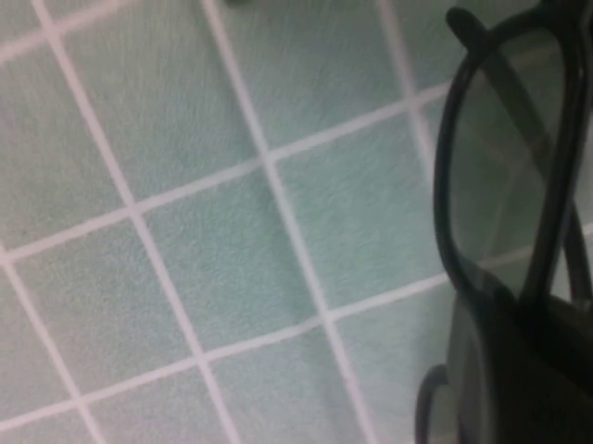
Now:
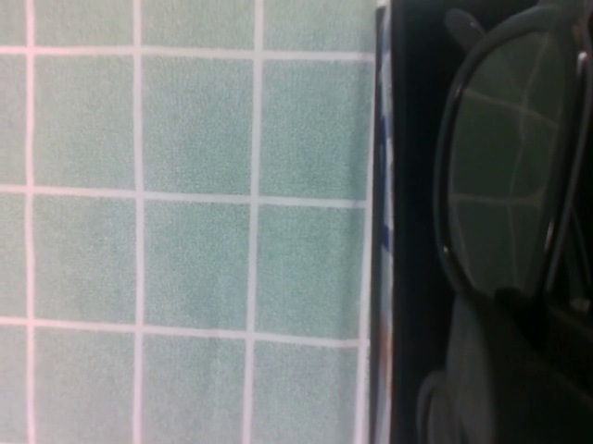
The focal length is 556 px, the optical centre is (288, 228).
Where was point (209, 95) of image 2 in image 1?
out of view
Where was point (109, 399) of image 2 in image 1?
out of view
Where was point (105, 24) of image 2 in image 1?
out of view
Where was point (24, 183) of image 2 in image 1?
out of view
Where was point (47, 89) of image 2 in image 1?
out of view
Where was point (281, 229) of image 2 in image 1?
out of view
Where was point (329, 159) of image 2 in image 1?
out of view
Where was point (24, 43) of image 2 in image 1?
out of view
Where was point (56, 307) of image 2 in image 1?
out of view
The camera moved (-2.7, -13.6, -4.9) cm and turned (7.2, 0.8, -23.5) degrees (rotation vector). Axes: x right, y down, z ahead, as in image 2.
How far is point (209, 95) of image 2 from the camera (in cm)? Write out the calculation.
Match in image 1: out of view, so can't triangulate
Depth by eye ≈ 18.8 cm
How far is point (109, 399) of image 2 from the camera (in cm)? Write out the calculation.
Match in image 1: out of view, so can't triangulate
Depth by eye ≈ 20.0 cm
